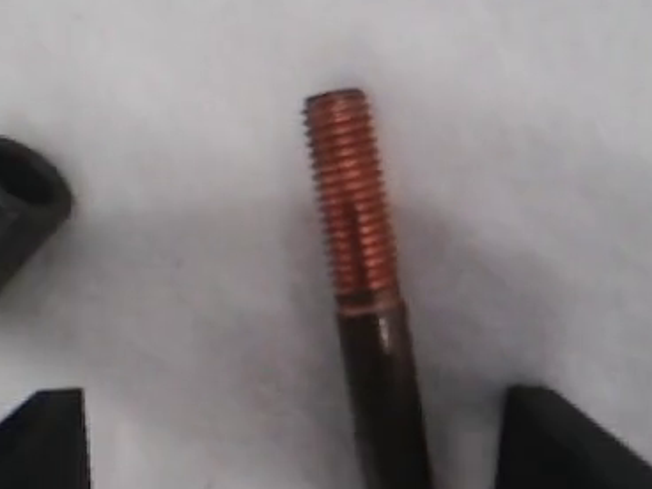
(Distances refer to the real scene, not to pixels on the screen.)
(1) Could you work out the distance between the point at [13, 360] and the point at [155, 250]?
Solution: 33 millimeters
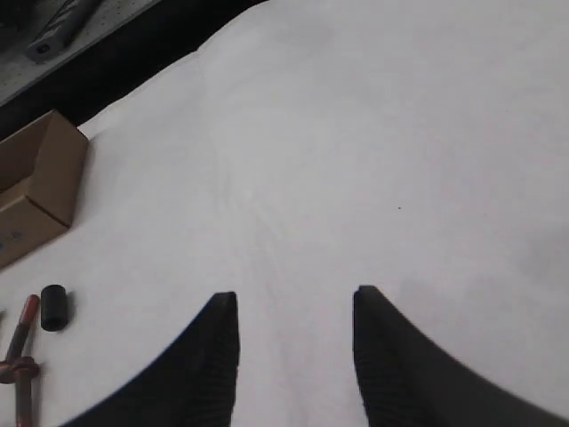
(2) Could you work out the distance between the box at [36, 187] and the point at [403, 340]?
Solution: 405 millimeters
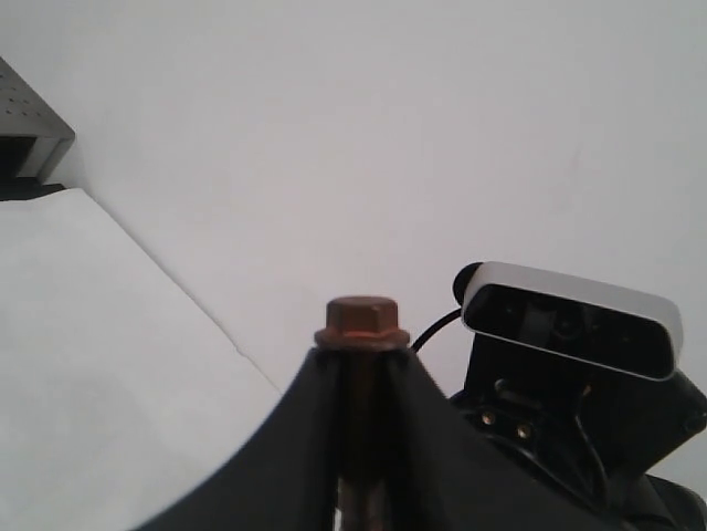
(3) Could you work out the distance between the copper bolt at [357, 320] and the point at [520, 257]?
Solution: 515 millimeters
